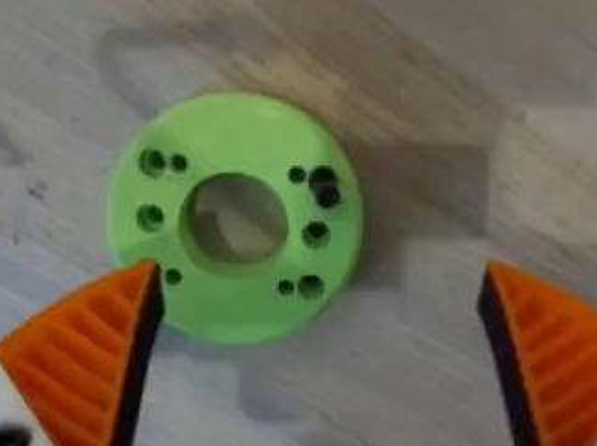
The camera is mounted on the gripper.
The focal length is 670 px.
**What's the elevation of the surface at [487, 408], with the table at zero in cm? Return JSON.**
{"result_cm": 0.0}

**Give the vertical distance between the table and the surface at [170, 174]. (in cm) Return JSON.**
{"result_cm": 2.0}

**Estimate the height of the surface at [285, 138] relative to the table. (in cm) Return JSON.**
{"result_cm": 1.9}

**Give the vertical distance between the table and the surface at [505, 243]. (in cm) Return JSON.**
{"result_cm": 0.0}

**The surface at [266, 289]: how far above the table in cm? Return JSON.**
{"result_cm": 2.0}

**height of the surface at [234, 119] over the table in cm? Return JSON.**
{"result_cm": 1.9}

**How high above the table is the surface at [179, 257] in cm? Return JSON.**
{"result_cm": 1.9}

